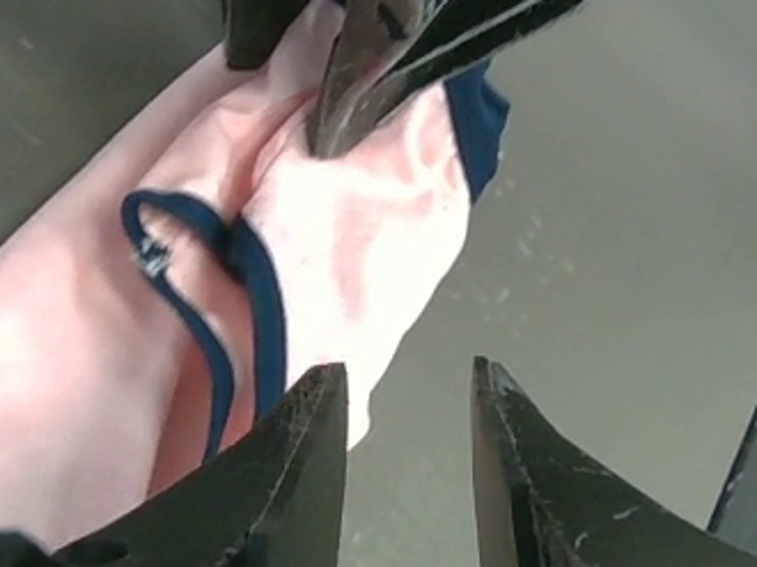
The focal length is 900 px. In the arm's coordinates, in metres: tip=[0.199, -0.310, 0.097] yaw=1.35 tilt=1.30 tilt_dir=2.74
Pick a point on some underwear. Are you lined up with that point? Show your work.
Underwear: pixel (92, 377)
Where the gripper would land, going straight down: (218, 450)
Offset right in the picture ≈ -0.034 m
Offset up in the picture ≈ 0.010 m
Picture right, in the arm's axes = (cos(yaw), sin(yaw)) = (cos(1.35), sin(1.35)) = (0.219, 0.976)
Picture up, in the arm's axes = (-sin(yaw), cos(yaw)) = (-0.976, 0.219)
Move = offset right × picture right + offset up × picture up = -0.034 × (0.219, 0.976) + 0.010 × (-0.976, 0.219) = (-0.017, -0.031) m
Target = tip + move = (0.199, -0.310) + (-0.017, -0.031) = (0.182, -0.341) m
Length of the move = √((-0.017)² + (-0.031)²) = 0.035 m
Lined up (within 0.02 m)? 0.035 ≥ 0.02, so no
